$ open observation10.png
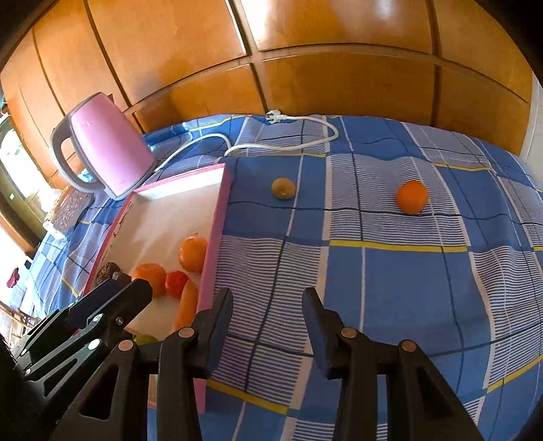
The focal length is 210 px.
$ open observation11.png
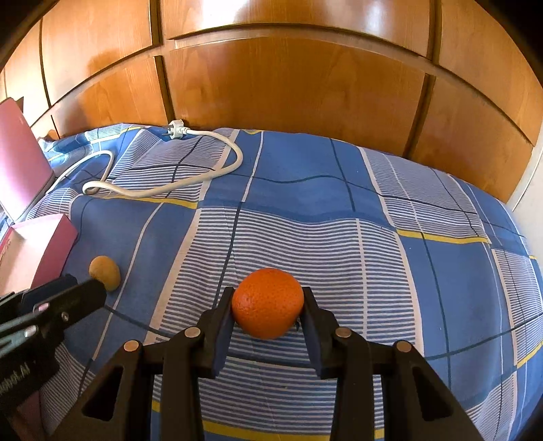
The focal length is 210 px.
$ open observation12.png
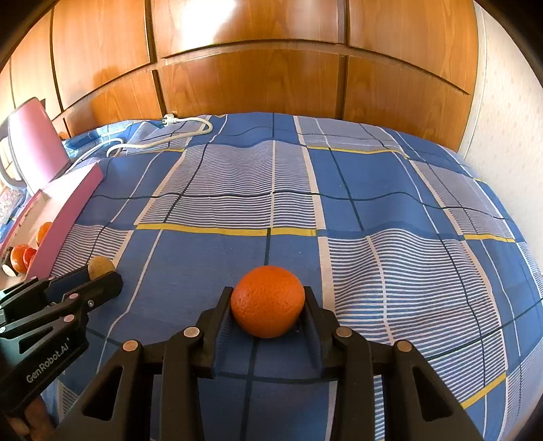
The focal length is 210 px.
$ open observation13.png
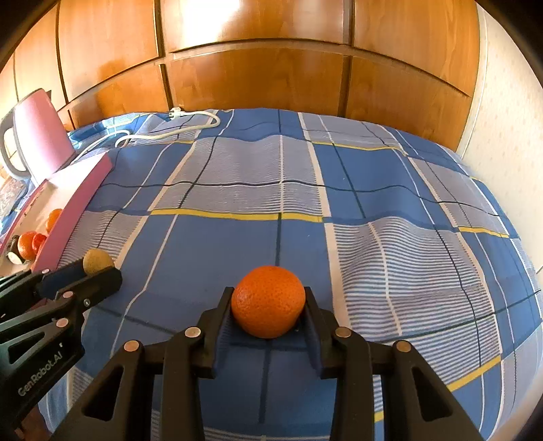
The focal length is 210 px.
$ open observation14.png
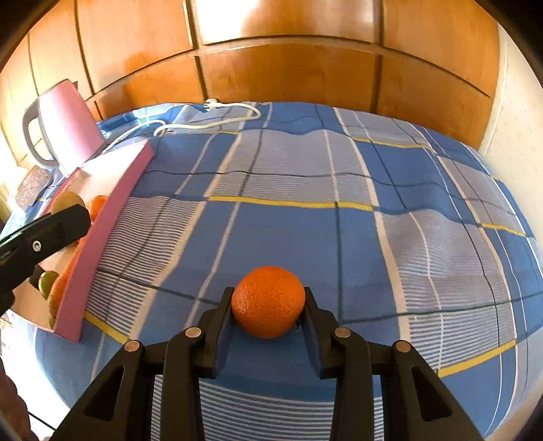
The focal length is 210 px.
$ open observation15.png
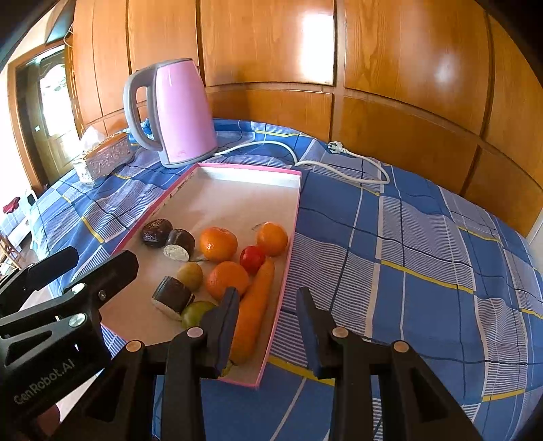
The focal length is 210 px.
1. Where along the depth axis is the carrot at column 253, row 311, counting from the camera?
15.7cm
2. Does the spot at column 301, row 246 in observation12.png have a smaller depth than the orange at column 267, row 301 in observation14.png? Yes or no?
no
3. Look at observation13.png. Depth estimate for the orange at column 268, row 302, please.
9.2cm
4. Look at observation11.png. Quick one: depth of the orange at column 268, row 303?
9.2cm
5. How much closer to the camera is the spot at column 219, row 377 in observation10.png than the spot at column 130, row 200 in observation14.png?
8.0cm
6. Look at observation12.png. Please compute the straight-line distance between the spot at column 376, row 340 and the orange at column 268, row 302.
6.7cm
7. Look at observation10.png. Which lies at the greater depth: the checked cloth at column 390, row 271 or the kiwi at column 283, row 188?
the kiwi
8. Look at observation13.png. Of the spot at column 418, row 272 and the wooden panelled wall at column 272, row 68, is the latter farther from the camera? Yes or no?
yes
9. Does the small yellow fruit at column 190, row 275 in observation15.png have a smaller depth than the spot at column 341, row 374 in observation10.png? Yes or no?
no
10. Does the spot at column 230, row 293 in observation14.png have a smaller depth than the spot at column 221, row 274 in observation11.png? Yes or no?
yes
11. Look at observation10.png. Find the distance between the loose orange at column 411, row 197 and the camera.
17.9cm
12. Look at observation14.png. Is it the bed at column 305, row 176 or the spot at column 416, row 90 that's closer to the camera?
the bed at column 305, row 176
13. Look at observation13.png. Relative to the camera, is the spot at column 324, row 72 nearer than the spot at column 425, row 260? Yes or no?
no
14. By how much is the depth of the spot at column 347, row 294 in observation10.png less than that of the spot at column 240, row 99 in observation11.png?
8.4cm
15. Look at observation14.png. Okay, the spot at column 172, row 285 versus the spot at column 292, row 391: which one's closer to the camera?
the spot at column 292, row 391
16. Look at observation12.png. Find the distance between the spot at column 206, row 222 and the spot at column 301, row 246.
8.2cm
